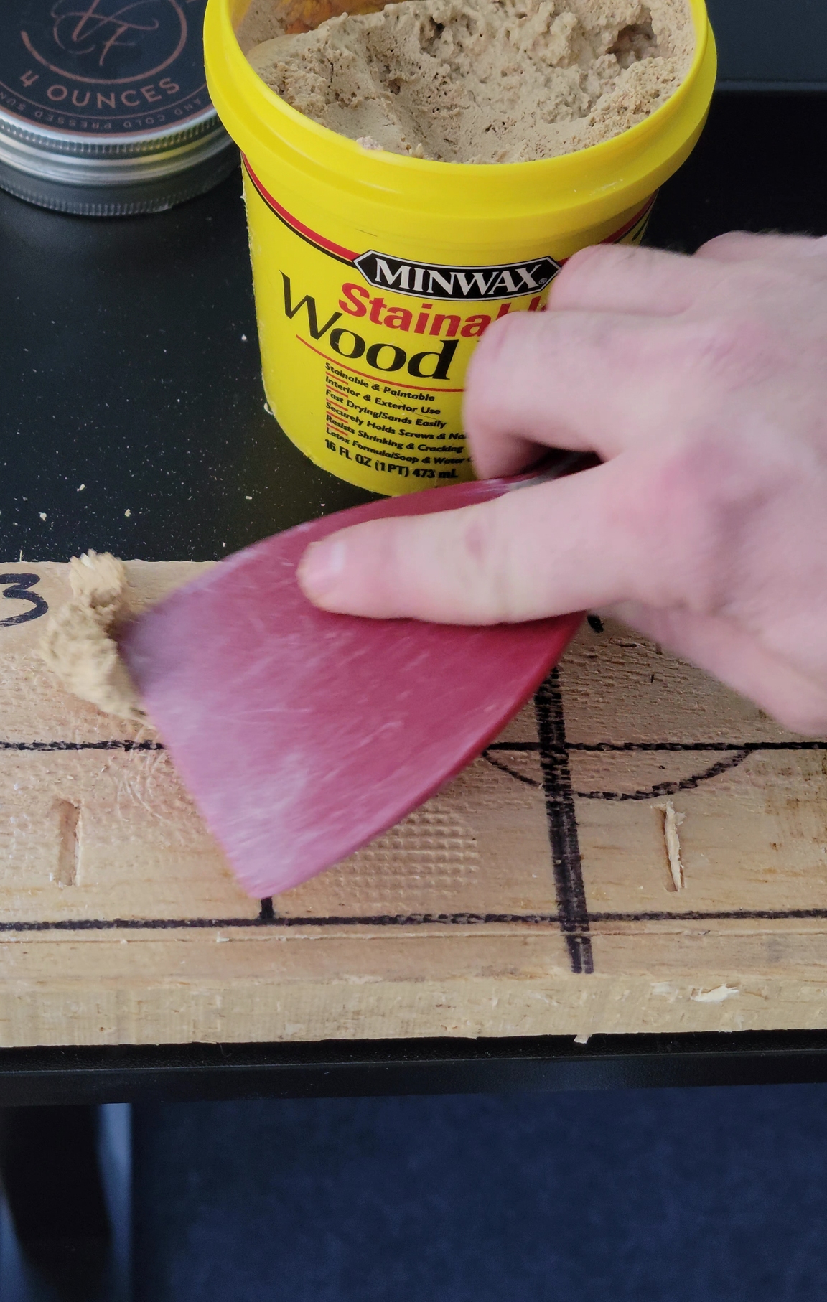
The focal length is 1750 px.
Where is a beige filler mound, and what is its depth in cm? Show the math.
Pixel: (92, 637)
Edges: (86, 553), (99, 708)
Span in the image = √((99 - 86)² + (708 - 553)²) = 156 px
Physical span ≈ 3.2 cm
Depth = focal length × physical span / span in the image = 1750 × 3.2 / 156 = 35.9 cm
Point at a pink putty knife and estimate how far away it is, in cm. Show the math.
Pixel: (324, 695)
Edges: (172, 758), (578, 617)
Span in the image = √((578 - 172)² + (758 - 617)²) = 430 px
Physical span ≈ 8.7 cm
Depth = focal length × physical span / span in the image = 1750 × 8.7 / 430 = 35.4 cm
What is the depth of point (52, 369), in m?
0.452
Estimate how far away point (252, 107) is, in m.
0.353
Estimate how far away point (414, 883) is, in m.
0.363
